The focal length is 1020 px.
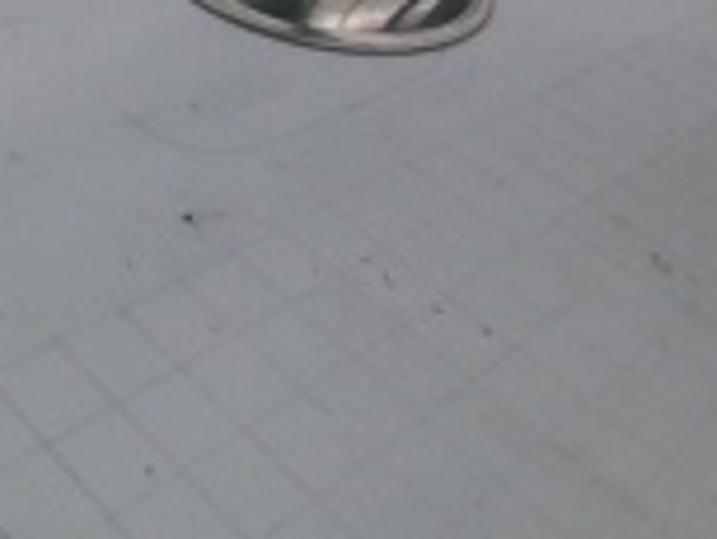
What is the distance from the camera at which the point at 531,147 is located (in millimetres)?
364

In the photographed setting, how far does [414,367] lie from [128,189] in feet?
0.33

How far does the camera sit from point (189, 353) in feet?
0.84

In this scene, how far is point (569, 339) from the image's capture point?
29.2cm

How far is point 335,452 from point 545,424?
2.27 inches

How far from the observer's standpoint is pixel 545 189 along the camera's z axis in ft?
1.13

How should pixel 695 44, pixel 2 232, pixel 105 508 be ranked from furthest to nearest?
pixel 695 44 > pixel 2 232 > pixel 105 508

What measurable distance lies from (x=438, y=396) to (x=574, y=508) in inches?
1.65

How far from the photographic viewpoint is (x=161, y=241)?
283 mm

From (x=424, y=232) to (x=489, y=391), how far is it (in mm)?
63

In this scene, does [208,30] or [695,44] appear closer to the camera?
[208,30]

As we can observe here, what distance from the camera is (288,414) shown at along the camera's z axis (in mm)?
248

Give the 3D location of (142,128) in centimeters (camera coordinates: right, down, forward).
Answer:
(-7.0, -4.5, 32.1)

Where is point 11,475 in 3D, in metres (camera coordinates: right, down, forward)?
(-0.075, 0.045, 0.216)

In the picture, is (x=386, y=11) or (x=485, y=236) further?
(x=386, y=11)

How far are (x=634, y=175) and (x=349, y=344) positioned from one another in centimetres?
14.7

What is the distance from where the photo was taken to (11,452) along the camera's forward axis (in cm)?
22.1

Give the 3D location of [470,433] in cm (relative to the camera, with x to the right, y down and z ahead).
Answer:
(2.7, 4.0, 25.7)

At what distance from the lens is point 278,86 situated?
1.174 feet

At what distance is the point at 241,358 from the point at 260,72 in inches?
5.47

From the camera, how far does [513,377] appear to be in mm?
275

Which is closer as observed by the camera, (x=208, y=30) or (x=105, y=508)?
(x=105, y=508)

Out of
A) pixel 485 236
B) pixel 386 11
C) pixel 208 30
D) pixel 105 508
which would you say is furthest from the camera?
pixel 386 11
